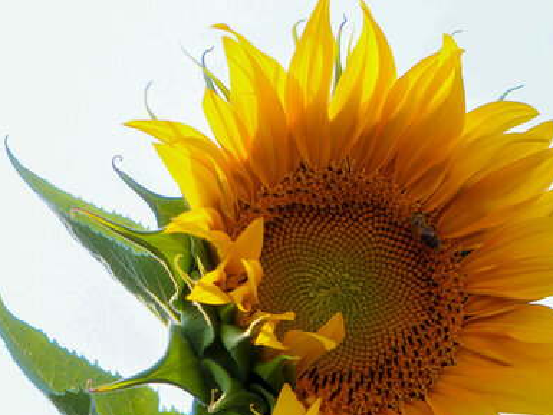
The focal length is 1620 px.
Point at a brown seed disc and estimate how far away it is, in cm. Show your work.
Pixel: (361, 283)
Edge pixels: (298, 168), (418, 395)
Size in pixels = √((418 - 298)² + (395 - 168)²) = 257 px
Real size ≈ 9.5 cm
Depth = focal length · real size / size in pixels = 1620 · 9.5 / 257 = 59.9 cm
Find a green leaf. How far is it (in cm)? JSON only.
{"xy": [79, 381], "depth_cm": 56.7}
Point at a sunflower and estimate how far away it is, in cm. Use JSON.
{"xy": [392, 266], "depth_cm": 61.1}
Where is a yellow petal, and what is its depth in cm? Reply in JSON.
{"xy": [529, 395], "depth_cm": 57.0}
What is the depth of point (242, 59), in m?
0.565
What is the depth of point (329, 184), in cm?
59.8
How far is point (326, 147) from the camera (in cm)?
58.3
